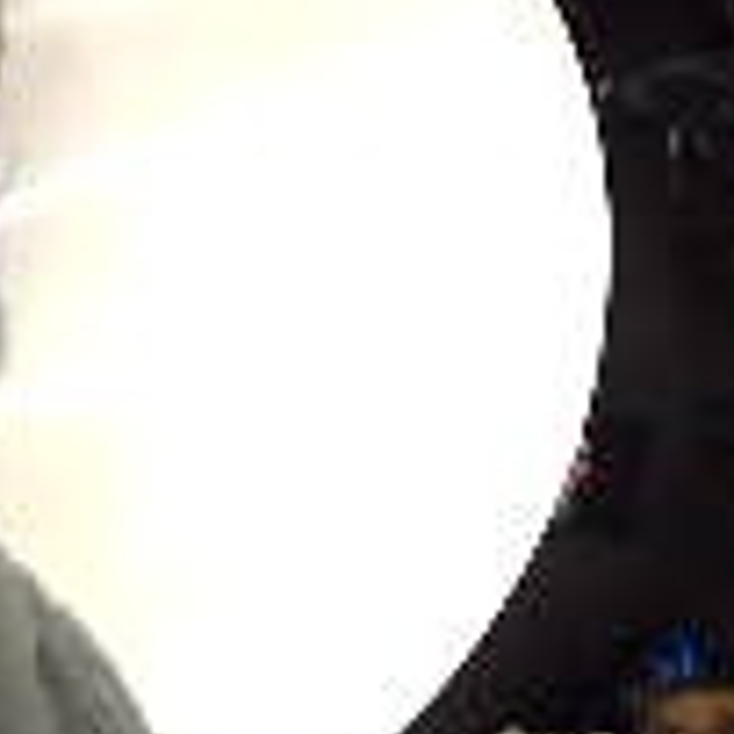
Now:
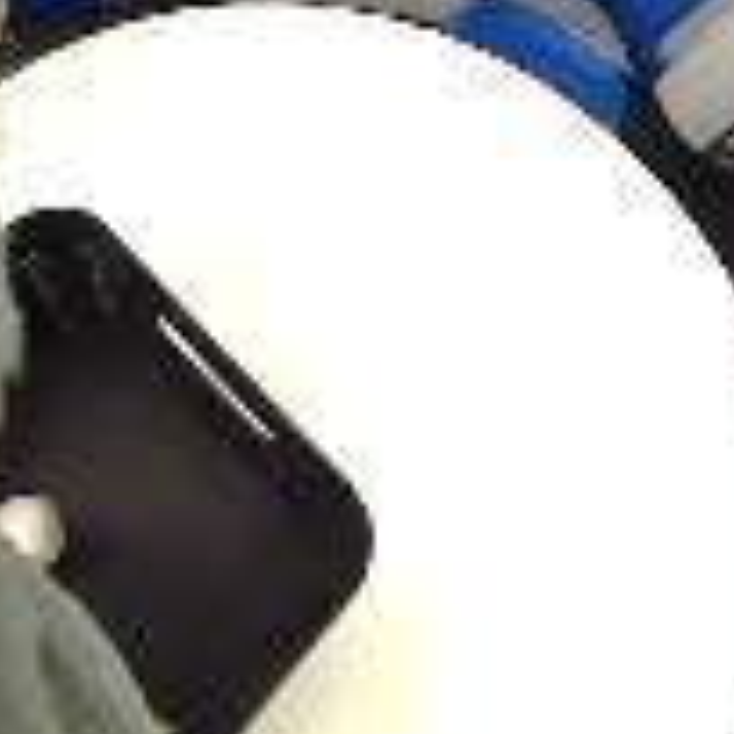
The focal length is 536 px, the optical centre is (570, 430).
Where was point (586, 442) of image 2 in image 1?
[242, 74]
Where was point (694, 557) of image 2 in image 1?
[411, 216]
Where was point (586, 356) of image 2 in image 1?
out of view
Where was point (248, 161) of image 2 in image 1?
out of view
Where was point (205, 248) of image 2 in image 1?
out of view
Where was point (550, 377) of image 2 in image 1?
[199, 9]
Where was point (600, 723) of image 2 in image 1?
[260, 428]
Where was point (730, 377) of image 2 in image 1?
[490, 12]
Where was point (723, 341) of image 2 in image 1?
out of view
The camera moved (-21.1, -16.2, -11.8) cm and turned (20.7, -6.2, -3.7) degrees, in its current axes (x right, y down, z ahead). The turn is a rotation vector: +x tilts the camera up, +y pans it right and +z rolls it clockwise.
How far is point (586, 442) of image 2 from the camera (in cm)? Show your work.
In image 1: (242, 74)
Lens distortion: too large to triangulate
Depth by eye ≈ 53.5 cm
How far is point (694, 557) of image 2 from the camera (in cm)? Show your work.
In image 1: (411, 216)
Lens distortion: too large to triangulate
Depth by eye ≈ 57.1 cm
